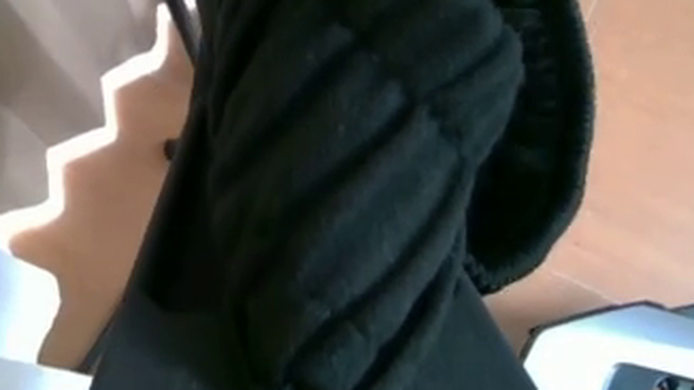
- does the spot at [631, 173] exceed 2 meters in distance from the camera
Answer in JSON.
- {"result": false}
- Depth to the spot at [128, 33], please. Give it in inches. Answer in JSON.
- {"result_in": 55.1}
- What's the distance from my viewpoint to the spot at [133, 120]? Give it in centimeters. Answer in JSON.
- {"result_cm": 140.8}
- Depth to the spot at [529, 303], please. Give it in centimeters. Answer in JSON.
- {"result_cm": 125.5}
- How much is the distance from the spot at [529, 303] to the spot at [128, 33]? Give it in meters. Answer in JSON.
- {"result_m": 0.937}
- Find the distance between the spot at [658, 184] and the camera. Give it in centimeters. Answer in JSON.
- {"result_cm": 133.4}
